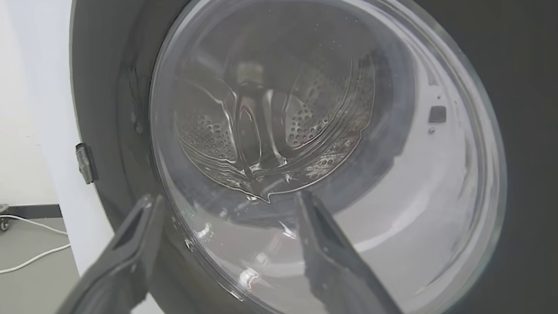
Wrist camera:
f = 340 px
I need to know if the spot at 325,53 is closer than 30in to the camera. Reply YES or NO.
YES
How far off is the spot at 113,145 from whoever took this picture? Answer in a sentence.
It's about 14.3in away.
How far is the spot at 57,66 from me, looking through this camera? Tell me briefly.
Looks like 13.9in.
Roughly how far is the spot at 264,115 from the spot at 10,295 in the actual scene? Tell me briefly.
Best guess: 31.3in.
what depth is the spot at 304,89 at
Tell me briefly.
17.8in.
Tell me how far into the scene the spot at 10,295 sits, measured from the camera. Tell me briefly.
About 28.4in.
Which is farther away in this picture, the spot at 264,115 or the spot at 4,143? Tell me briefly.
Probably the spot at 4,143.
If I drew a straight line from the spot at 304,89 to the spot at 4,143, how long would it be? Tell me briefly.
Around 38.2in, point to point.
